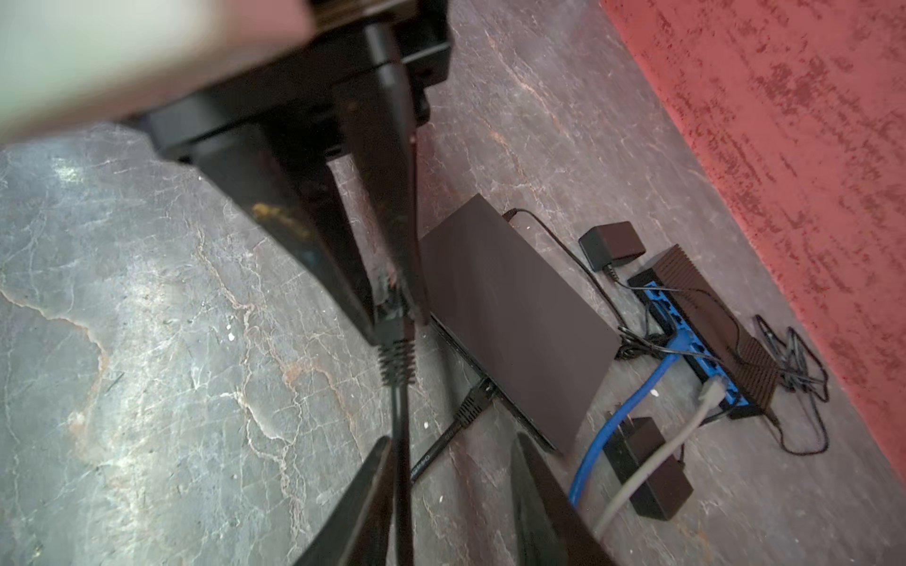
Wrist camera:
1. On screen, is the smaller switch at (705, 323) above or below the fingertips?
The smaller switch at (705, 323) appears above the fingertips in the image.
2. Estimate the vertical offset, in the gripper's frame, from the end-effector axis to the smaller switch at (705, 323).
Go 8.0 cm down.
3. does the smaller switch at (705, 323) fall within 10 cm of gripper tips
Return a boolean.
False
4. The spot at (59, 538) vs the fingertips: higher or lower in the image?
In the image, the spot at (59, 538) appears lower than the fingertips.
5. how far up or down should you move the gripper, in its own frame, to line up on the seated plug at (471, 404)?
You'd move 7.2 cm down.
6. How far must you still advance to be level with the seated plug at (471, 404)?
The seated plug at (471, 404) is 8.3 cm ahead.
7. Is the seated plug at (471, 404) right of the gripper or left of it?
The seated plug at (471, 404)? right.
